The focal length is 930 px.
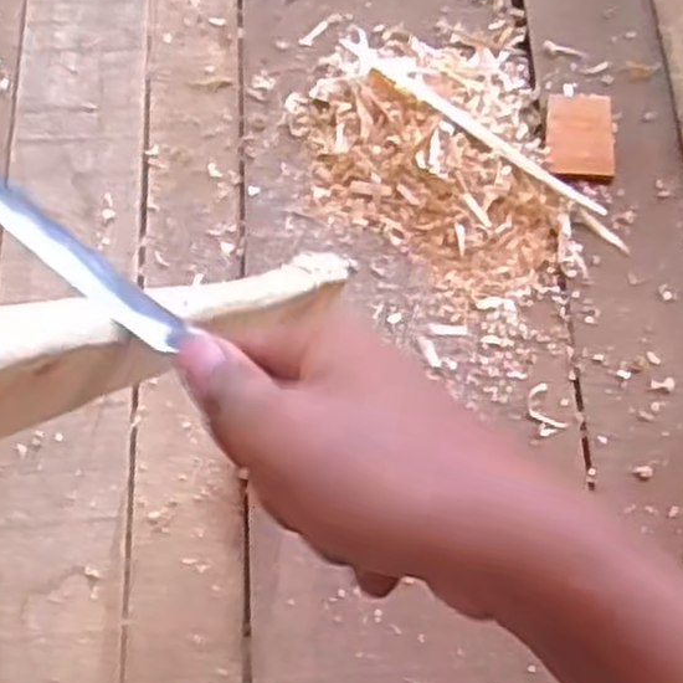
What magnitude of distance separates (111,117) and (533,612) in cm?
50.9

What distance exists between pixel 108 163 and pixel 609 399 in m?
0.359

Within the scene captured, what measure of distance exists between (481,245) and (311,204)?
0.372 ft

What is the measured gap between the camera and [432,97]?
0.617 metres

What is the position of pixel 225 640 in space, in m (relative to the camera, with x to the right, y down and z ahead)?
(-0.063, 0.163, 0.502)

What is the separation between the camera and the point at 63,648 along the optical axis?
1.630 feet

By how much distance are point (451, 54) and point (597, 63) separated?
0.104 metres

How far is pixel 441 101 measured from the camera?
0.616 m

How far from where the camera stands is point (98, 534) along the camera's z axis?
524mm

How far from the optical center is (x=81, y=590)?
20.09 inches

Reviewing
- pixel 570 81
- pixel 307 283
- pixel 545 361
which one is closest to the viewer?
pixel 307 283

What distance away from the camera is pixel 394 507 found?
0.248 m

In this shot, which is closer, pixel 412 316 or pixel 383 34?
pixel 412 316

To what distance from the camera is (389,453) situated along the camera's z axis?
249mm

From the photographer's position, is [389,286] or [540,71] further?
[540,71]

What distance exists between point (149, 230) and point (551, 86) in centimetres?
28.9

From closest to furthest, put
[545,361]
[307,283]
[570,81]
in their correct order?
1. [307,283]
2. [545,361]
3. [570,81]

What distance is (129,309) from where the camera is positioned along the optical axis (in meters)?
0.316

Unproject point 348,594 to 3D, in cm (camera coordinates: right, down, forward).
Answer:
(0.4, 13.8, 50.3)

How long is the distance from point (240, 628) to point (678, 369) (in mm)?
303

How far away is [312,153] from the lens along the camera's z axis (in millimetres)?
623

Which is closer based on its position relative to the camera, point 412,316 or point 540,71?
point 412,316

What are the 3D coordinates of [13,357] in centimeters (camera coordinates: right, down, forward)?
(-8.9, 0.4, 25.7)
